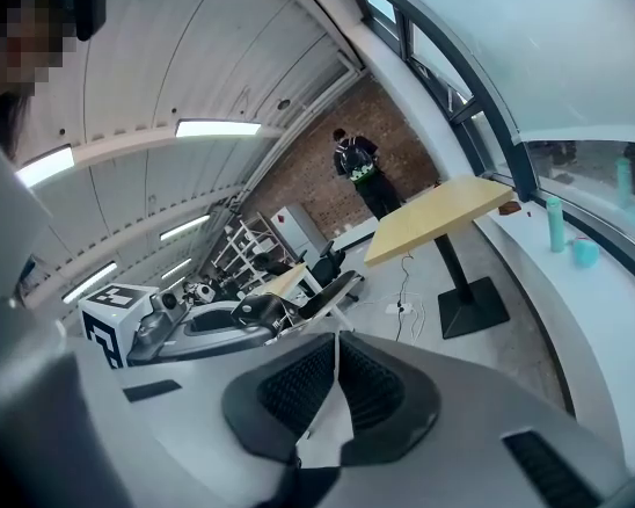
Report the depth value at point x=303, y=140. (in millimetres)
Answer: 2996
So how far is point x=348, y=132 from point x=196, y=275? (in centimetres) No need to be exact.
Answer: 646
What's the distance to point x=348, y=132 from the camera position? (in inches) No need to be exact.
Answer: 102
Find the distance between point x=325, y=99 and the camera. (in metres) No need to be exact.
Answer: 2.14
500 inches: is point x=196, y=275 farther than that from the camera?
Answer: Nope.
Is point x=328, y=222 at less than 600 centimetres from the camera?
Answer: Yep.
